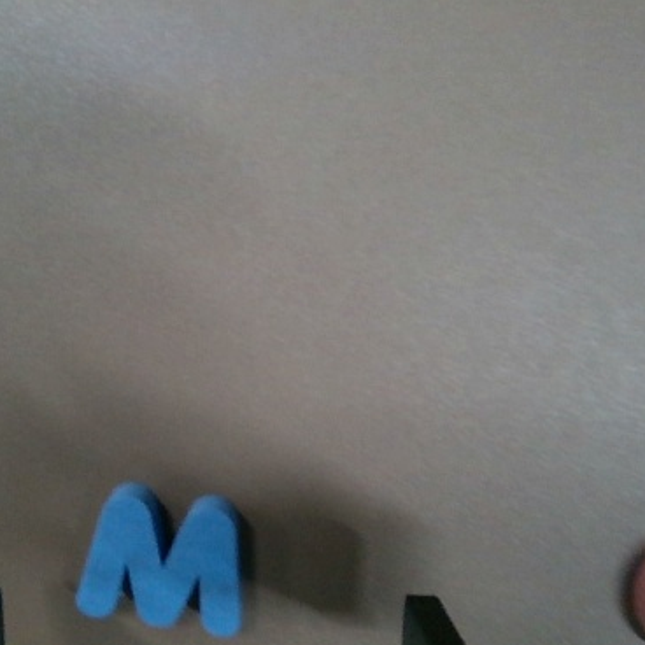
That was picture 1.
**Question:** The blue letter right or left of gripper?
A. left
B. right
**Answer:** A

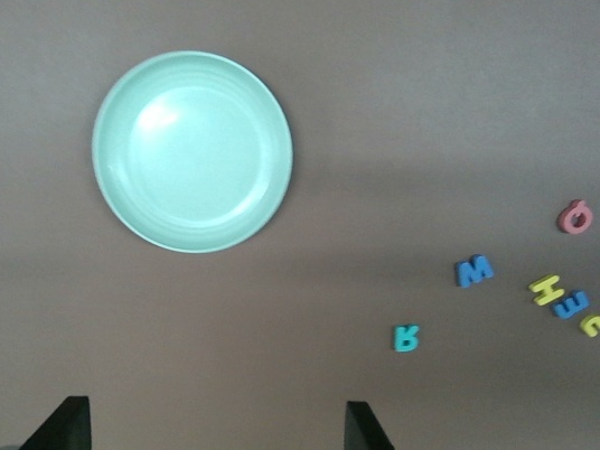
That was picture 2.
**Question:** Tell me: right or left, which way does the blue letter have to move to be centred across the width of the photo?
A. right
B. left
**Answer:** B

